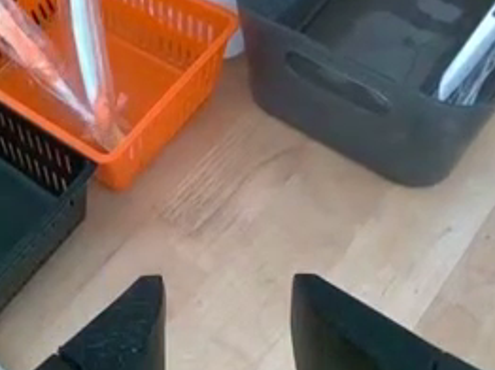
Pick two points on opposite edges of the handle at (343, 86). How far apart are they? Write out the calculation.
Real size ≈ 5.6 cm
Edge pixels: (286, 58), (390, 110)
Size in the image = √((390 - 286)² + (110 - 58)²) = 116 px
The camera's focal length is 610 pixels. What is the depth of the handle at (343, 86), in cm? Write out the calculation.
Depth = focal length × real size / size in the image = 610 × 5.6 / 116 = 29.4 cm
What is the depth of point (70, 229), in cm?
32.3
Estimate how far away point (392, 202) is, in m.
0.320
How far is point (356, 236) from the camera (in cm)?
31.3
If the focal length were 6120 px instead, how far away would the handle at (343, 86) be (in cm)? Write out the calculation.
Depth = focal length × real size / size in the image = 6120 × 5.6 / 116 = 295.4 cm
